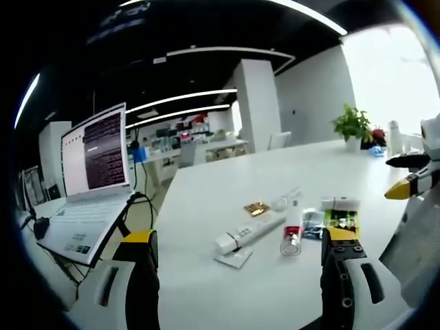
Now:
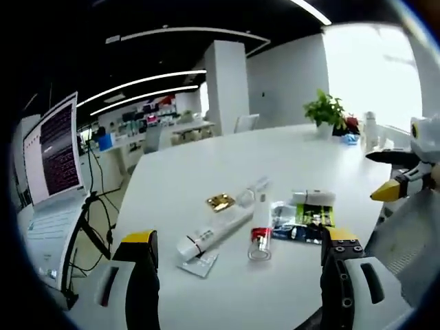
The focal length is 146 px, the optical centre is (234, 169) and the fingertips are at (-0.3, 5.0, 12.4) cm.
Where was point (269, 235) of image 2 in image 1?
[300, 233]
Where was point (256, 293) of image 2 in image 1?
[285, 284]
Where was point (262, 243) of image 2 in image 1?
[294, 238]
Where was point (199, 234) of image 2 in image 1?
[238, 232]
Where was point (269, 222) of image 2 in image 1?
[300, 224]
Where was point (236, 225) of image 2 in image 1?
[271, 226]
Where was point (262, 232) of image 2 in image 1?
[294, 230]
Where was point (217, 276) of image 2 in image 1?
[251, 267]
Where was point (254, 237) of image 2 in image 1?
[286, 234]
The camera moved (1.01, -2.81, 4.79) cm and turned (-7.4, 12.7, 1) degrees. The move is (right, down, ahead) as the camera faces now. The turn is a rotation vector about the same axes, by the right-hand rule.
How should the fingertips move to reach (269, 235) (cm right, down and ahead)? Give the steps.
Match in image 1: (300, 233)
Lens distortion: too large to triangulate
Depth by eye ≈ 23.3 cm
Right of the camera ≈ 6.2 cm
Down from the camera ≈ 11.7 cm
Offset = (right, down, depth) - fingertips = (6.2, 11.7, 23.3) - (-0.3, 5.0, 12.4) = (6.5, 6.7, 10.9) cm
Between the fingers? no
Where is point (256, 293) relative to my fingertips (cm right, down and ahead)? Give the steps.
Match in image 1: (285, 284)
Lens distortion: too large to triangulate
Depth by eye ≈ 15.7 cm
Right of the camera ≈ 3.3 cm
Down from the camera ≈ 18.7 cm
Offset = (right, down, depth) - fingertips = (3.3, 18.7, 15.7) - (-0.3, 5.0, 12.4) = (3.6, 13.7, 3.3) cm
Between the fingers? no
